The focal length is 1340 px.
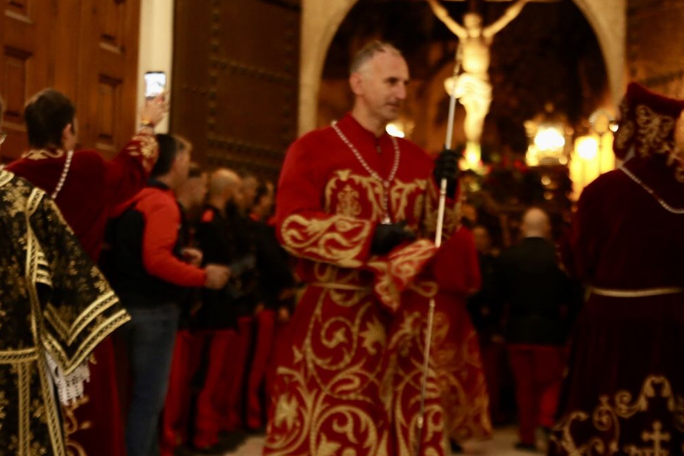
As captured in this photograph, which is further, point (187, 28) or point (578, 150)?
point (578, 150)

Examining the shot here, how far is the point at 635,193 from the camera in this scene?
4.41 metres

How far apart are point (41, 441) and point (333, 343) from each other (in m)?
1.22

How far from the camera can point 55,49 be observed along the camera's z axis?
656 centimetres

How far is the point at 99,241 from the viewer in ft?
16.2

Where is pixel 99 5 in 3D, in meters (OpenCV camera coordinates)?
(-1.26, -1.16, 6.92)

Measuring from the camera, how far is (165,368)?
5.66 m

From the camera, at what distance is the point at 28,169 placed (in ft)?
15.5

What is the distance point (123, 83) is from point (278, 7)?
438cm

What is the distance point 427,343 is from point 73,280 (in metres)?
1.36

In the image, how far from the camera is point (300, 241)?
4.40 m

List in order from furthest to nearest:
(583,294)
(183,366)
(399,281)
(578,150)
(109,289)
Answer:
(578,150) → (583,294) → (183,366) → (399,281) → (109,289)

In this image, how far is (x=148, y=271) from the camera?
220 inches

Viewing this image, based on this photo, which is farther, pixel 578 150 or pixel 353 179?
pixel 578 150

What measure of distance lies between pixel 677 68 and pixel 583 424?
754 centimetres

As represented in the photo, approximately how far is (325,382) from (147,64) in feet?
18.2

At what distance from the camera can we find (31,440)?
3483 mm

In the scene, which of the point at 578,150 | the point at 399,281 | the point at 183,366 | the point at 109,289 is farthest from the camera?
the point at 578,150

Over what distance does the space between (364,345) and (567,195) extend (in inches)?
370

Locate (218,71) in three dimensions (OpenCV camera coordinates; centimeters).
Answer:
(-97, -123, 1048)

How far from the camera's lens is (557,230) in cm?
1278

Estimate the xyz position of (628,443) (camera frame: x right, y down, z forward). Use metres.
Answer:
(0.92, 0.69, 4.33)

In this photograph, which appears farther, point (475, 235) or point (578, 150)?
point (578, 150)
